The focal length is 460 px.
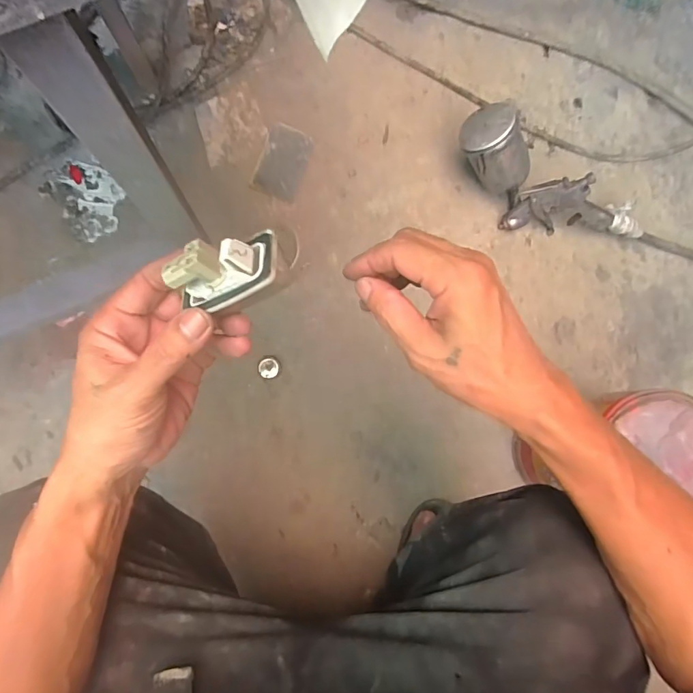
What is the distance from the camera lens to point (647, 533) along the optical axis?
250mm

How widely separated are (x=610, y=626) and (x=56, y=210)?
83.7cm

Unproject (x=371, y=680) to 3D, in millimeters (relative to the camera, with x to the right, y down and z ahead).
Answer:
(17, 229, 315)

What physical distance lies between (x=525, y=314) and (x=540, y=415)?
516 millimetres

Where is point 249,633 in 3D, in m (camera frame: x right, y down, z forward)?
(-0.073, 0.217, 0.347)

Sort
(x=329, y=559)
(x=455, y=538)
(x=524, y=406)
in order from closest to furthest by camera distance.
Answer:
(x=524, y=406)
(x=455, y=538)
(x=329, y=559)

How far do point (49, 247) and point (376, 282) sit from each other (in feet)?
2.133

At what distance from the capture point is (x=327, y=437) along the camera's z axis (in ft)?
2.248

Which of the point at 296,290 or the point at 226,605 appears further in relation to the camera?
the point at 296,290

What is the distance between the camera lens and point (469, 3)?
0.761 m

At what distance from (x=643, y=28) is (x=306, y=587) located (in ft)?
3.400

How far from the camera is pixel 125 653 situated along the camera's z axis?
330mm

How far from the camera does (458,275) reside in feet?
0.798

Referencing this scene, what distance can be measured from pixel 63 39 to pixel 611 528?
0.349 metres

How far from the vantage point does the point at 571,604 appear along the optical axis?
0.273 m

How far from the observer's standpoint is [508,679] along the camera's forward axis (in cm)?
28.5

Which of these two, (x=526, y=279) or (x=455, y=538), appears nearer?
(x=455, y=538)

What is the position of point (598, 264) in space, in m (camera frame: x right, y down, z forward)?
(0.408, -0.133, 0.743)

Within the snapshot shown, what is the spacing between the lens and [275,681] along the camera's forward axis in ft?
1.068

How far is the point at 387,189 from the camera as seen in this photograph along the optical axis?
742 millimetres

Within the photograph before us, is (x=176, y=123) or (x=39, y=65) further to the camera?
(x=176, y=123)

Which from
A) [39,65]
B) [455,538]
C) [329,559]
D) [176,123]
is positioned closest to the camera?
[39,65]

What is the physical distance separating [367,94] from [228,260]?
25.52 inches
